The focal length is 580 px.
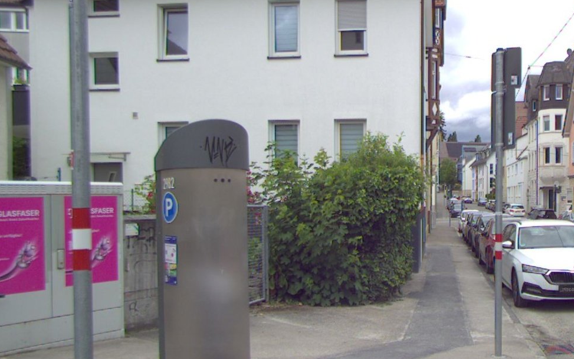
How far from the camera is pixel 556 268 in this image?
9012mm

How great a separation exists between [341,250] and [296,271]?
788 mm

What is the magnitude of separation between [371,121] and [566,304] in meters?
7.16

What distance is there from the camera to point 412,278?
12354 mm

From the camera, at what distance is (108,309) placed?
6.22 m

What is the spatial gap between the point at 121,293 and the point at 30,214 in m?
1.22

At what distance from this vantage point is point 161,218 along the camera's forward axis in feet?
9.79

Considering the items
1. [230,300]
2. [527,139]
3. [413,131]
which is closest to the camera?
[230,300]

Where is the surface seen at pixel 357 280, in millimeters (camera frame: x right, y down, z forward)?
(1212, 1653, 9750)

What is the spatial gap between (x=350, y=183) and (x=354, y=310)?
2.38m

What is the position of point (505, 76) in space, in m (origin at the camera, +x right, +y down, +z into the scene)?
(2.36, -1.08, 6.05)

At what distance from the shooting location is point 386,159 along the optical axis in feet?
36.4

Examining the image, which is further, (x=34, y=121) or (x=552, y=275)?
(x=34, y=121)

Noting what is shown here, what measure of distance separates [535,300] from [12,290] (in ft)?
26.1

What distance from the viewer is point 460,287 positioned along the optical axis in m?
11.0

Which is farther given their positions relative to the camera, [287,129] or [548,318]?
[287,129]

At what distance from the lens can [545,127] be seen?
184ft

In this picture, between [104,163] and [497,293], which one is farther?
[104,163]

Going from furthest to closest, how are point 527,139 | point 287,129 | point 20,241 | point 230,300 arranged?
point 527,139, point 287,129, point 230,300, point 20,241

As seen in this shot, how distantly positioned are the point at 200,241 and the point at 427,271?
1161 cm

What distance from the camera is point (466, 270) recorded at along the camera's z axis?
45.8 feet

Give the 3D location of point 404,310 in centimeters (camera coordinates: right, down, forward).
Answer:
(178, 189, 850)

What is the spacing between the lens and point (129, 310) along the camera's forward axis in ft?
21.5
